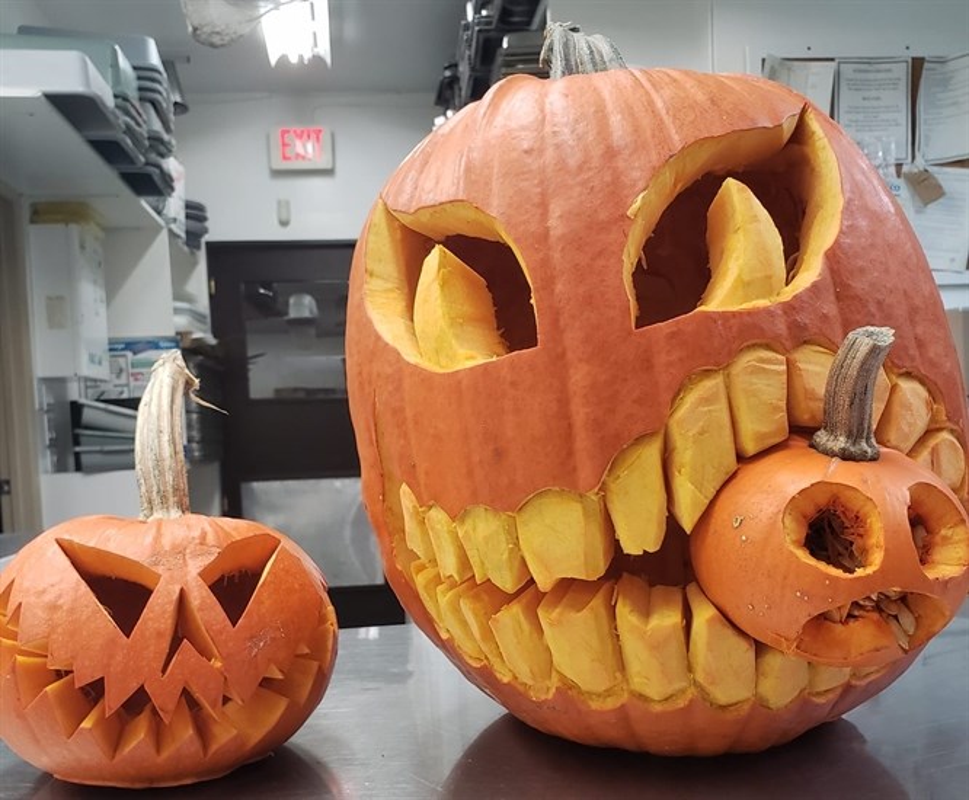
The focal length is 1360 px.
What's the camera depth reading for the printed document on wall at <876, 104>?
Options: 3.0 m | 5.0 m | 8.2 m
3.0 m
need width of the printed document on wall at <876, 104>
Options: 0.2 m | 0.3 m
0.2 m
